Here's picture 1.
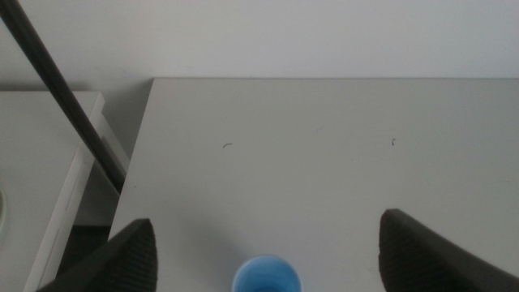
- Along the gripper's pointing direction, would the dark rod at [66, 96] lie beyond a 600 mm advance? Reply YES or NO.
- NO
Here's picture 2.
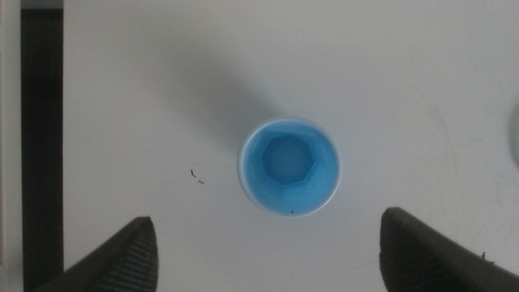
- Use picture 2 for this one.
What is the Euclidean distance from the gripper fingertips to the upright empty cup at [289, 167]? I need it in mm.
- Around 213 mm to the upright empty cup at [289, 167].
